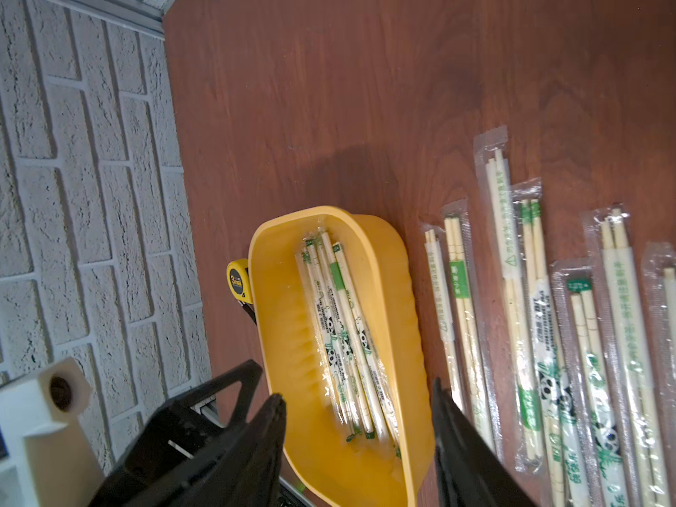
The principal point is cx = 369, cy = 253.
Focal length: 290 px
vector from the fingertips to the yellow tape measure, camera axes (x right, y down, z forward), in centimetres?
[-17.1, -3.1, 29.1]
